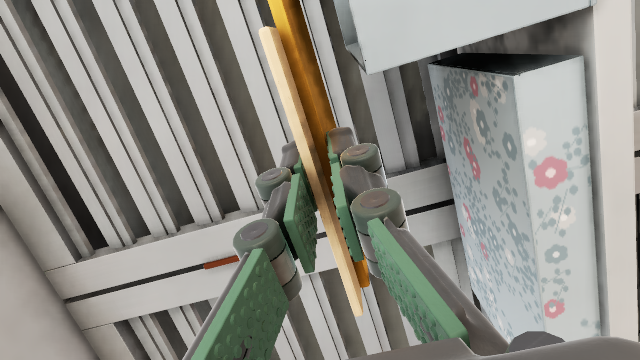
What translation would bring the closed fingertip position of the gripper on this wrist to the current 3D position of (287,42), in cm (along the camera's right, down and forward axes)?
(-1.5, -5.4, -1.6)

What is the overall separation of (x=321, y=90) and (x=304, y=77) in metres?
0.07

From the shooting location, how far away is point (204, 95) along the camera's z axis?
365 mm

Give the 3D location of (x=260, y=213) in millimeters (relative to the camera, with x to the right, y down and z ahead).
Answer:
(-65, 37, 397)

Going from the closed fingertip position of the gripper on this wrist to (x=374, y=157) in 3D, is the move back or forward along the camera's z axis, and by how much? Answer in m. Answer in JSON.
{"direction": "back", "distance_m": 0.029}

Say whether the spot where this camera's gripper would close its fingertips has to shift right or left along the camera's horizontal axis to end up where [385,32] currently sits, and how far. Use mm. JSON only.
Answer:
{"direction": "right", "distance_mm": 26}

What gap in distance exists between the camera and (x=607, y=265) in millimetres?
195

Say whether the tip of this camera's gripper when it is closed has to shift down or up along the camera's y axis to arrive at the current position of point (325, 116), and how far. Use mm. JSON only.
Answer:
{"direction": "up", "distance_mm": 32}

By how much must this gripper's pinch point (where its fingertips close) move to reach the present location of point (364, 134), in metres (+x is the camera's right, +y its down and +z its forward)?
(0.051, -0.049, 0.254)

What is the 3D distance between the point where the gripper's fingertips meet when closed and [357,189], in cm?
4.9

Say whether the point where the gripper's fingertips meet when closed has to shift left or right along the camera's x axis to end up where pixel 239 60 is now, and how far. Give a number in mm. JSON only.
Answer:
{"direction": "left", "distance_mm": 80}

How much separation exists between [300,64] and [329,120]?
0.07 m

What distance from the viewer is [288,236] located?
13.1 centimetres

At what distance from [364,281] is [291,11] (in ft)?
0.47

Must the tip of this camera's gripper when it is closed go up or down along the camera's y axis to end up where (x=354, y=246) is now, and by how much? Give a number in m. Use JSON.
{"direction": "down", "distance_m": 0.026}

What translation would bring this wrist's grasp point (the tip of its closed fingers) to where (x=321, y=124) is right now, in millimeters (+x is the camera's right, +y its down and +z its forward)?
(-1, -22, -1)

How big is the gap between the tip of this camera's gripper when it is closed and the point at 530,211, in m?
0.12

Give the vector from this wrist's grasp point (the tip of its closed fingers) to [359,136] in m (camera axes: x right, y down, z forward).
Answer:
(0.045, -0.047, 0.255)

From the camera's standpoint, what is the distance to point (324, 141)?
0.17 meters

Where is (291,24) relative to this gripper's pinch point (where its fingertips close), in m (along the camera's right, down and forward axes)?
(-0.014, -0.064, -0.013)
